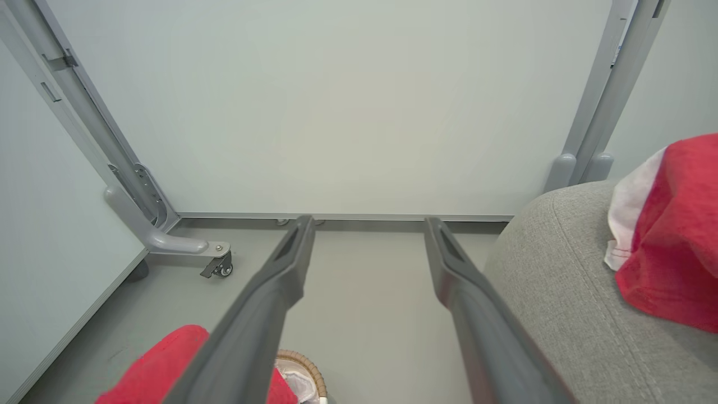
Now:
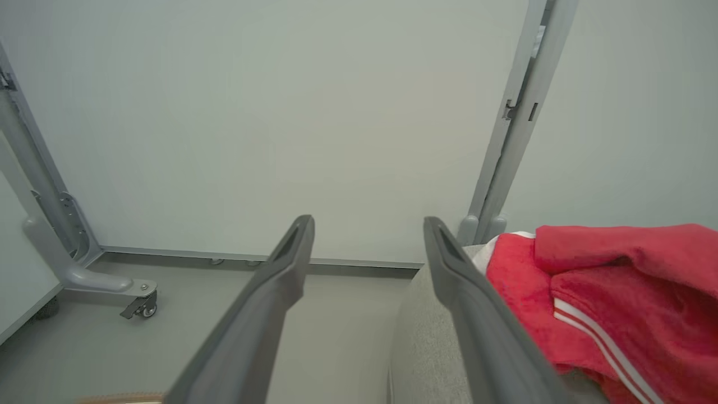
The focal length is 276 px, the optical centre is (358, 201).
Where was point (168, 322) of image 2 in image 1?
[244, 280]
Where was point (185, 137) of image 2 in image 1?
[237, 93]
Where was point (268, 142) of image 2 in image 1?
[322, 88]
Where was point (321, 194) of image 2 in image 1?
[383, 142]
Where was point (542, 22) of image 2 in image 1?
out of view
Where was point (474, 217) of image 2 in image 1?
[571, 156]
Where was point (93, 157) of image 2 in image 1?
[156, 126]
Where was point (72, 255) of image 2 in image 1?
[153, 222]
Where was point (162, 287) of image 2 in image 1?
[236, 247]
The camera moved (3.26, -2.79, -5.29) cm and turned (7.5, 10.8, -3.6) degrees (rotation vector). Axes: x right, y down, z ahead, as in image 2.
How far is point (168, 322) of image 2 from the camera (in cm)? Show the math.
In image 1: (244, 280)
Lens distortion: small
Without the rotation = (244, 280) rotated by (-7.5, -10.8, 3.6) degrees = (162, 322)
Disparity in x = 162 − 168 = -6 px, too small to triangulate
Estimated depth ≈ 61.3 cm
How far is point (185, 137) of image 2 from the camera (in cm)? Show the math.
In image 1: (237, 93)
Lens distortion: small
Without the rotation = (237, 93) rotated by (-7.5, -10.8, 3.6) degrees = (183, 115)
Disparity in y = 115 − 137 = -22 px
Pixels from centre = 115 − 201 = -86 px
Depth = (focal length × move down − pixels from centre × move ahead) ÷ disparity = (276 × (-2.79) − (-86) × (-5.29)) ÷ (-22) = (-770.04 − 454.94) ÷ (-22) = -1224.98 ÷ (-22) = 55.7 cm
